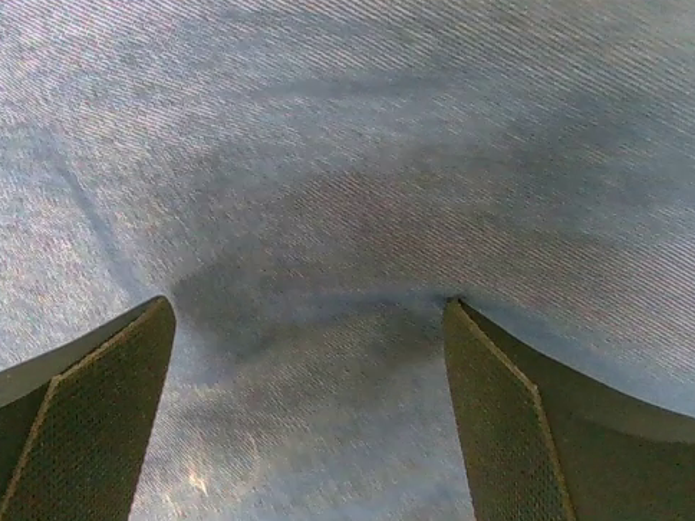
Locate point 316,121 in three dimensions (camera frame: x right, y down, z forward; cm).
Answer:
(-0.7, -3.2, 12.7)

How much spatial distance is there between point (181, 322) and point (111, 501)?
6.2cm

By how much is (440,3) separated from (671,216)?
0.07 meters

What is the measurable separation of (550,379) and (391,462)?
0.10m

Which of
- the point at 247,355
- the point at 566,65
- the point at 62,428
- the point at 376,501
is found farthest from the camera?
the point at 376,501

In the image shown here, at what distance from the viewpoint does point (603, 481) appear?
6.5cm

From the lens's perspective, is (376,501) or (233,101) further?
(376,501)

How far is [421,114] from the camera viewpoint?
0.12 m

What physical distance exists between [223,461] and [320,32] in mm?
148

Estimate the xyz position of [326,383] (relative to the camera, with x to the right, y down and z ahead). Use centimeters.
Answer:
(-0.6, 3.7, 17.1)

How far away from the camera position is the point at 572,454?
74mm

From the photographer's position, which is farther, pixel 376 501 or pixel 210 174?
pixel 376 501

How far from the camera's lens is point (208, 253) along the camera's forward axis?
0.493 ft

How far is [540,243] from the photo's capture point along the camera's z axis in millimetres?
137

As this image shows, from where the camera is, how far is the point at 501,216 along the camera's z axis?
0.13 meters

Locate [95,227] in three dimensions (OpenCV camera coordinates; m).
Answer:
(-0.068, -0.009, 0.149)

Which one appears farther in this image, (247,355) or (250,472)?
(250,472)

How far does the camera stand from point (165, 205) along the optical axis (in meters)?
0.14

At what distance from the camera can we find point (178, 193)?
0.14 meters

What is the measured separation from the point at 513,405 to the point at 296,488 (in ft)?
0.41

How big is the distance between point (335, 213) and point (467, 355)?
1.81 inches

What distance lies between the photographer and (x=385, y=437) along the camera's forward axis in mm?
179

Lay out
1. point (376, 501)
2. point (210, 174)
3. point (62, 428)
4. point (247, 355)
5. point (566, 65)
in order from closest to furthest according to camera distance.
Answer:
point (62, 428) → point (566, 65) → point (210, 174) → point (247, 355) → point (376, 501)
